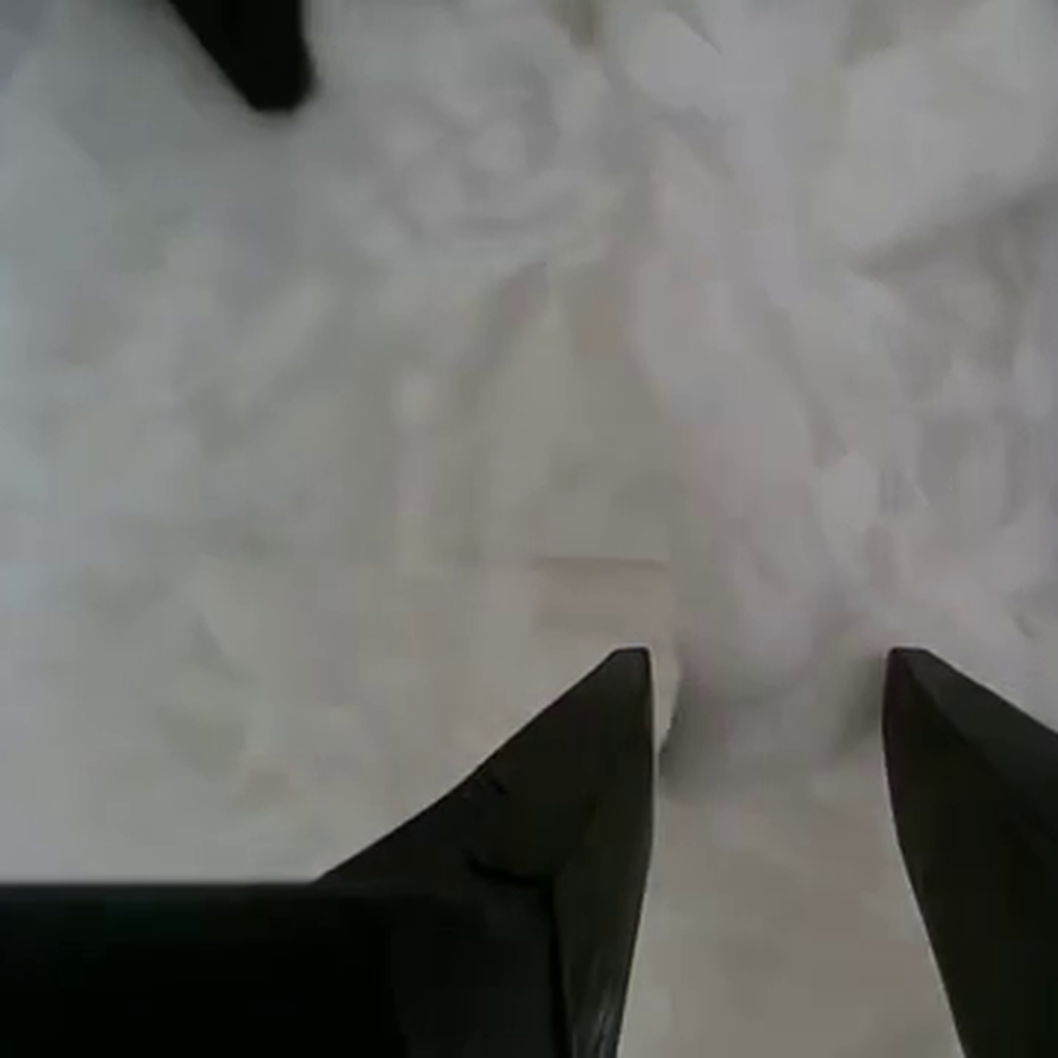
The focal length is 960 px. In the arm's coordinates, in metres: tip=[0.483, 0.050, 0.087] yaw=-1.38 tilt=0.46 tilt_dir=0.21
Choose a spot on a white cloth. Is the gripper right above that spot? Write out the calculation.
White cloth: pixel (756, 530)
Going straight down, the gripper lands at: (735, 667)
Error right in the image ≈ 0.004 m
Error up in the image ≈ 0.025 m
Image right, in the arm's axes = (cos(yaw), sin(yaw)) = (cos(-1.38), sin(-1.38)) = (0.190, -0.982)
Image up, in the arm's axes = (-sin(yaw), cos(yaw)) = (0.982, 0.190)
Move = error right * image right + error up * image up = 0.004 * (0.190, -0.982) + 0.025 * (0.982, 0.190) = (0.025, 0.001) m
Target = tip + move = (0.483, 0.050) + (0.025, 0.001) = (0.508, 0.051) m
Length of the move = sqrt(0.025^2 + 0.001^2) = 0.025 m
Lined up (within 0.02 m)? 0.025 >= 0.02, so no
